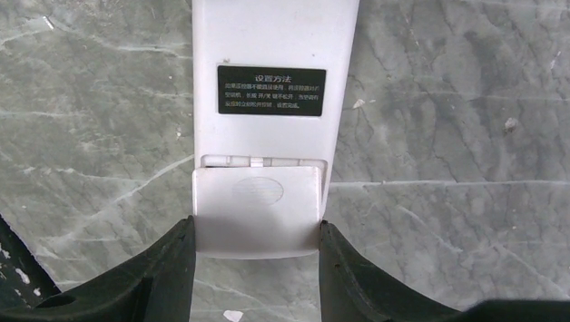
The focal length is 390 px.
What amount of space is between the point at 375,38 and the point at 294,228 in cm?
7.9

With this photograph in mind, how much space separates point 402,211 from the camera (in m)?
0.186

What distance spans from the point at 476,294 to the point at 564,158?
8.3cm

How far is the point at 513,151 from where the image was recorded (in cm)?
17.9

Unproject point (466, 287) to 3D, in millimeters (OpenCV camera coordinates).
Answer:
(97, 68, 209)

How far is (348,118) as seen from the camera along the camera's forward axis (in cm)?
16.5

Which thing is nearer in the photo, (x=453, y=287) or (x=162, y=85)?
(x=162, y=85)

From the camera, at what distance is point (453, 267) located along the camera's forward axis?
0.665 feet

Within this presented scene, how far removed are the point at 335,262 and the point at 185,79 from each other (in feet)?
0.305

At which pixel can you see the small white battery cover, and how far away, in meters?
(259, 210), 0.149 meters

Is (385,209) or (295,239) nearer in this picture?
(295,239)

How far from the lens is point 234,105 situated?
13.9 centimetres

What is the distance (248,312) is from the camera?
20.2 cm

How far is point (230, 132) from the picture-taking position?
143 mm

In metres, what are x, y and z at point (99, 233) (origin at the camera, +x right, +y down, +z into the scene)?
(-0.085, 0.033, 0.176)

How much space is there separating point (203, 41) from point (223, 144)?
3.7 cm

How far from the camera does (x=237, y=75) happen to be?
0.440 ft

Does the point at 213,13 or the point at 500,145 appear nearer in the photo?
the point at 213,13
